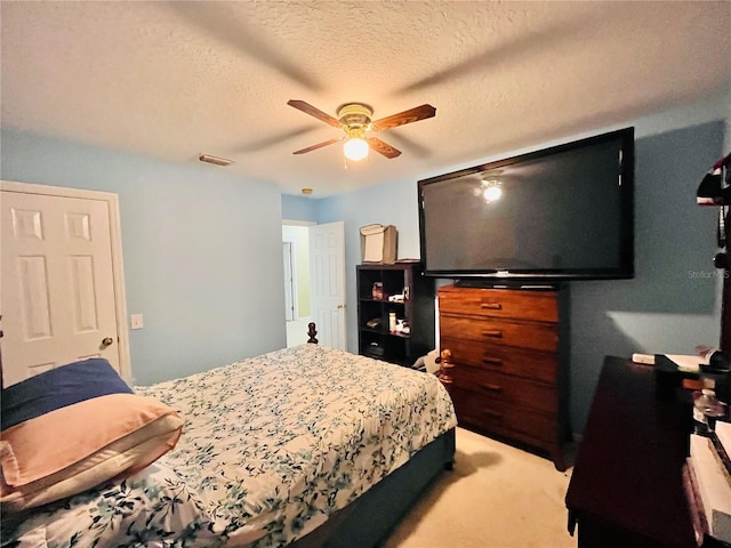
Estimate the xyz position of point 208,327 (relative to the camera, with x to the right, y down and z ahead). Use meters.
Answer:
(-1.55, 0.53, 2.98)

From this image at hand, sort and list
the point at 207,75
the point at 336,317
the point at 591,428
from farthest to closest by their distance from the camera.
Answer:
the point at 336,317, the point at 207,75, the point at 591,428

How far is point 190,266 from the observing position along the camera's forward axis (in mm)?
2873

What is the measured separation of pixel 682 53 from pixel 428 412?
7.32 ft

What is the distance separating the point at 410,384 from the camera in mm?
1884

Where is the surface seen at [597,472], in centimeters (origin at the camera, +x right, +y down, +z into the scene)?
(66, 57, 86)

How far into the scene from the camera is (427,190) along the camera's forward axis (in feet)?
9.28

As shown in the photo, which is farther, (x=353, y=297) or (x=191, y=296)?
(x=353, y=297)

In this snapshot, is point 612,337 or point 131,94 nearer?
point 131,94

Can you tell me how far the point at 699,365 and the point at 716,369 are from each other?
69 millimetres

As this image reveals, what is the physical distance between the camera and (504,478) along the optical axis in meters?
2.04

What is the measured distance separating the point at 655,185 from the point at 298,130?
2484mm

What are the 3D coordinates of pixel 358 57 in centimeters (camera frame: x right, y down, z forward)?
(-3, -99, 138)

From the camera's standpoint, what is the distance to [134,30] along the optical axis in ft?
3.93

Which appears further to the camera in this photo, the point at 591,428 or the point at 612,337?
the point at 612,337

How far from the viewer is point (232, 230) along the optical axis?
3.17 meters

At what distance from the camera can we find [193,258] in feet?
9.51

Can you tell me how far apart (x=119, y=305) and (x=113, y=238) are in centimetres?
54

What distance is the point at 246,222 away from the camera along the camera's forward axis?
3.29 metres

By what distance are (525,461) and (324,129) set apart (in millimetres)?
2797

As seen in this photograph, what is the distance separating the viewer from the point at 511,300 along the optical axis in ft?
7.48

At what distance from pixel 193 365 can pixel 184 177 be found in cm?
179

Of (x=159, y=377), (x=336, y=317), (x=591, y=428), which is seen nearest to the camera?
(x=591, y=428)
